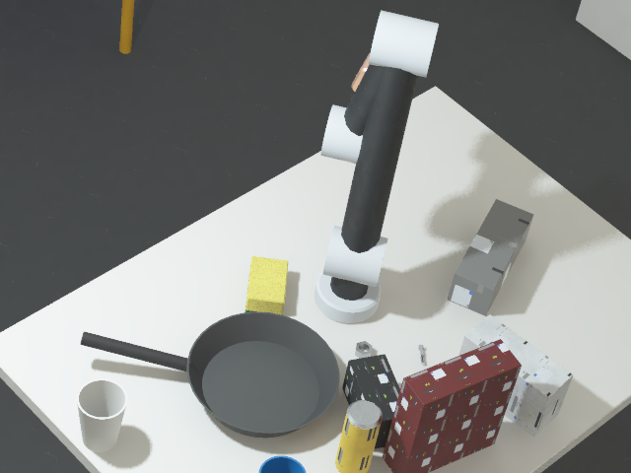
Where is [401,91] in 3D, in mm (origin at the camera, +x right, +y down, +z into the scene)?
(130, -220, 2593)

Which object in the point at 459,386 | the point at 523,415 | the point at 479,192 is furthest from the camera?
the point at 479,192

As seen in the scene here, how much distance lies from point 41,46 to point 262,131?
22.90 inches

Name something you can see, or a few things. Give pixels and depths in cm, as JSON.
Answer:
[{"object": "box", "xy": [490, 257], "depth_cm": 287.4}, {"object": "pan", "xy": [250, 371], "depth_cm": 272.6}]

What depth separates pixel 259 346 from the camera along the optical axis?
276.4 cm

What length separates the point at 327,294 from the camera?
281.7 cm

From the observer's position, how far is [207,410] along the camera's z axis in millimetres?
2613

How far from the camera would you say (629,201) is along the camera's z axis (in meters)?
4.02

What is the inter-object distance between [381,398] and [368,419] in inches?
4.38

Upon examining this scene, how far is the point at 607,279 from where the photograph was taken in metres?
2.97

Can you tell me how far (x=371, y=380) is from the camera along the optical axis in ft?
8.72

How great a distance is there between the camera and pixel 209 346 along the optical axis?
8.948 feet

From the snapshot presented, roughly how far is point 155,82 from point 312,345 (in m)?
1.49

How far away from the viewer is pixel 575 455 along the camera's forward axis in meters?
3.49

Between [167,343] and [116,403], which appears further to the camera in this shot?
[167,343]

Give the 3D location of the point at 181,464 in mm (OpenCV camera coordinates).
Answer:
(-202, 345, 2594)

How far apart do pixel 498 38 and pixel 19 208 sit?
1.34 meters

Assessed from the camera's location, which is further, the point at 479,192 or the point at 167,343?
the point at 479,192
